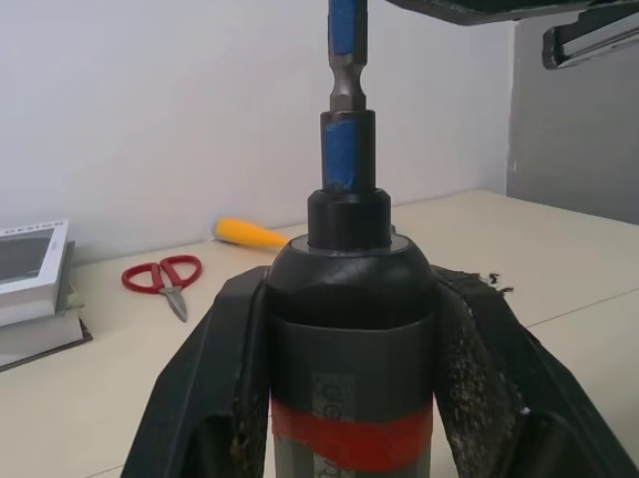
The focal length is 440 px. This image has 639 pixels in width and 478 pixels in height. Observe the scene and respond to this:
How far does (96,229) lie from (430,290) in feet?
1.86

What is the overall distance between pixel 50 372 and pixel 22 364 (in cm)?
3.2

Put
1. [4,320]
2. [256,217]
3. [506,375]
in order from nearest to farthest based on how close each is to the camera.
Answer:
[506,375], [4,320], [256,217]

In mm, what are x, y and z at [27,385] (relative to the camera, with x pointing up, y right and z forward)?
(-109, -217, 314)

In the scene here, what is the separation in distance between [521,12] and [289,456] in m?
0.11

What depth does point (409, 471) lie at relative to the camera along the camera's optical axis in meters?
0.09

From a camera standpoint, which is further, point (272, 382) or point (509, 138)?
point (509, 138)

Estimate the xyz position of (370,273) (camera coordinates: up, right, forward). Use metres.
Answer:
(-0.006, 0.009, 0.079)

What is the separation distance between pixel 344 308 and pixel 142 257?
55.1cm

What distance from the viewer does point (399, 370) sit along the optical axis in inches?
3.14

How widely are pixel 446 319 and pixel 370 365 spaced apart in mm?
17

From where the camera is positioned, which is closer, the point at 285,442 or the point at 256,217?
the point at 285,442

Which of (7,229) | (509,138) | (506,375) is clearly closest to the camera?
(506,375)

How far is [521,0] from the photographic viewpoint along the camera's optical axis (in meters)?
0.09

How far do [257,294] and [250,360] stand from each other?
0.059ft

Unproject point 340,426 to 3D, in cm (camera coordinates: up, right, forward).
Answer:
(-3.5, 0.4, 8.2)

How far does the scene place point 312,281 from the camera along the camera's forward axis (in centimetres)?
8.0

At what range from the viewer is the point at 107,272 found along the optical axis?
528 millimetres

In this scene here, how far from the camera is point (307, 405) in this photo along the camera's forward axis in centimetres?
8.3

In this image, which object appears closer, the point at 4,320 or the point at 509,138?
the point at 4,320

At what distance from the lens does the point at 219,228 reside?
603 mm

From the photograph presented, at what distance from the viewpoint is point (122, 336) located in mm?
376

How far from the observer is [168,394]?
0.212ft
